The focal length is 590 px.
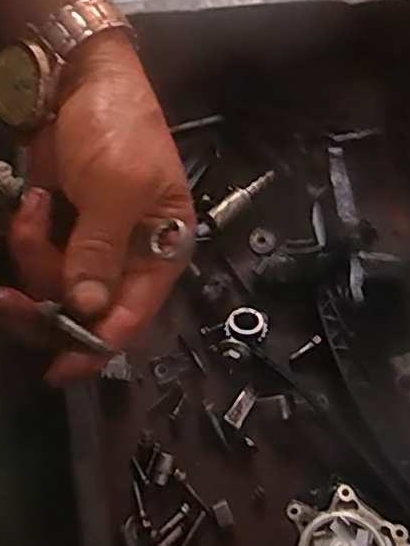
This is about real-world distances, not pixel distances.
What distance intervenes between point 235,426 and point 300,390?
76mm

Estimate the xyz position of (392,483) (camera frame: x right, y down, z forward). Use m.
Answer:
(0.176, 0.198, 0.560)

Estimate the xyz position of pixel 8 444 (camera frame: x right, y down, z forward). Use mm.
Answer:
(-200, 175, 584)

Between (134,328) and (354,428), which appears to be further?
(354,428)

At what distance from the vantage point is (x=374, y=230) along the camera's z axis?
26.14 inches

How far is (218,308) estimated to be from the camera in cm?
62.6

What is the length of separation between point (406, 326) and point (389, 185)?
0.548 feet

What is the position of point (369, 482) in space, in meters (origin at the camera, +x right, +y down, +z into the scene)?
(0.160, 0.205, 0.580)

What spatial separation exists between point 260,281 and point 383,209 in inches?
6.58

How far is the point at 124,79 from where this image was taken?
0.245 metres

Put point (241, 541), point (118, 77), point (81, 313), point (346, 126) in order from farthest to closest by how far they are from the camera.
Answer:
point (346, 126) > point (241, 541) > point (118, 77) > point (81, 313)

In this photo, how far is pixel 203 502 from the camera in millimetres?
575

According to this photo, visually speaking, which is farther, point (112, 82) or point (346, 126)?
point (346, 126)

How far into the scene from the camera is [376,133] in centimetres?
68.3

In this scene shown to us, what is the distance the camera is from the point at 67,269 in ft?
0.734

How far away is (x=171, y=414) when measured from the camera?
0.592 meters

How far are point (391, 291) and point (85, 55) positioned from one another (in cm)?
45.0

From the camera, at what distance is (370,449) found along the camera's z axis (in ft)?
1.866

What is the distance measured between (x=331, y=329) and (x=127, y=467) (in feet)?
0.820

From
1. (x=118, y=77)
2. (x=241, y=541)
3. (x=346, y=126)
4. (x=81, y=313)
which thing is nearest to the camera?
(x=81, y=313)

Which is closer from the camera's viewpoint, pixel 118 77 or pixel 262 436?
pixel 118 77

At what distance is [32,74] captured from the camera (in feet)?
0.827

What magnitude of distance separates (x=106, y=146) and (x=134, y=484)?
42.2 cm
